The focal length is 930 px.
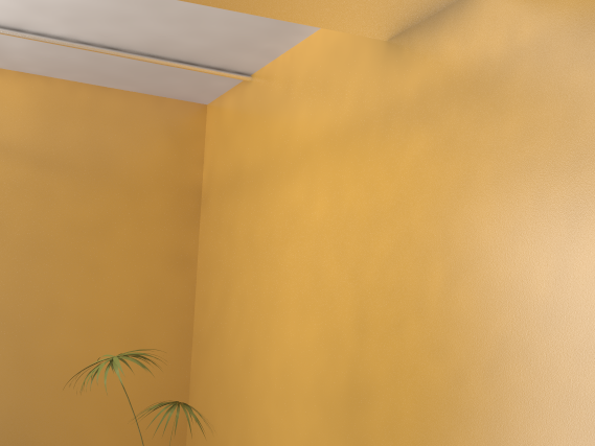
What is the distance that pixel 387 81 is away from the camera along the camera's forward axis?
247 inches

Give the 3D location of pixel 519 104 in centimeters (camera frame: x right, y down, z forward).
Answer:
(116, -62, 502)

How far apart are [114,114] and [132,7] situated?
2.10m

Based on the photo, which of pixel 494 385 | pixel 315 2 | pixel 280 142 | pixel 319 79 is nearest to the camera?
pixel 494 385

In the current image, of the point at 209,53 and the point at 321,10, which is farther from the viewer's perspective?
the point at 209,53

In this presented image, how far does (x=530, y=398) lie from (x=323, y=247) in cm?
246

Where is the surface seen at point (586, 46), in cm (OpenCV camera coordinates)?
(138, -84, 463)

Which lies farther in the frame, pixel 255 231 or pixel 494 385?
pixel 255 231

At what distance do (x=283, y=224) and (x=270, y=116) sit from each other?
3.43ft

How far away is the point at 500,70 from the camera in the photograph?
520 centimetres

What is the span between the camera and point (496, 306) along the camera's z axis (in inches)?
196

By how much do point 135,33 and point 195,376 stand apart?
330 cm

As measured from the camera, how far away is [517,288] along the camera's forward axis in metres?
4.84

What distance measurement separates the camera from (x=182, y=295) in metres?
9.02

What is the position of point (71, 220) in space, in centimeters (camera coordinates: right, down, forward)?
(-212, -2, 862)

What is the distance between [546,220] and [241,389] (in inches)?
151

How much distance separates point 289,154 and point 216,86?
63.9 inches

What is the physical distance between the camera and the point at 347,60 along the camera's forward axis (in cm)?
681

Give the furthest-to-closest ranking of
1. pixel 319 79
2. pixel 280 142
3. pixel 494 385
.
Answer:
pixel 280 142
pixel 319 79
pixel 494 385

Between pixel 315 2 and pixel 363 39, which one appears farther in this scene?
pixel 363 39

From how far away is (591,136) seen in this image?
4.51 meters

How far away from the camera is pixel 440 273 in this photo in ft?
17.9

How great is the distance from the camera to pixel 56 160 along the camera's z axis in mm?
8629
